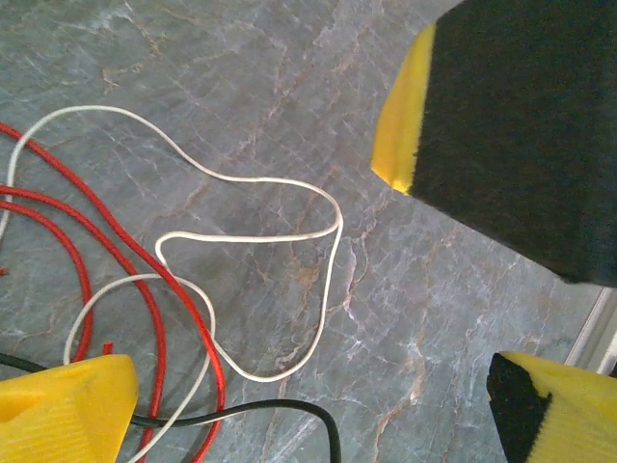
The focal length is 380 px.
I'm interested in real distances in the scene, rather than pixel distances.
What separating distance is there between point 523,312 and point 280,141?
0.682ft

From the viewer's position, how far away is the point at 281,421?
0.581 feet

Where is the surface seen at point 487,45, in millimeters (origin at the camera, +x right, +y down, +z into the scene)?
(32, -32, 65)

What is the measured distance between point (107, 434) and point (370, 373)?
14.7 centimetres

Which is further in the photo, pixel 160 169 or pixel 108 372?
pixel 160 169

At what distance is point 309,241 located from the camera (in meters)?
0.207

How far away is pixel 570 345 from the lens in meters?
0.280

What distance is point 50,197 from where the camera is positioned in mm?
155

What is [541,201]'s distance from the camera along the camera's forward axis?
57 mm

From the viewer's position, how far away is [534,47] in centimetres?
5.9

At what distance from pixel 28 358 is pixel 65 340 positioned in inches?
0.51

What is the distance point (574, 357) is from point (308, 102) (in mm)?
266

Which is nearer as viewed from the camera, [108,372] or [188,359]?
[108,372]

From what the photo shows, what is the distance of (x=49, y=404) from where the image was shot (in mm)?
68

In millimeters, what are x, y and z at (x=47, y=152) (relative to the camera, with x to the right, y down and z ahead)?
(-109, -34, 160)

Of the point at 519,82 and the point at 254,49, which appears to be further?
the point at 254,49

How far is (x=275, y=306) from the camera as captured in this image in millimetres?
189
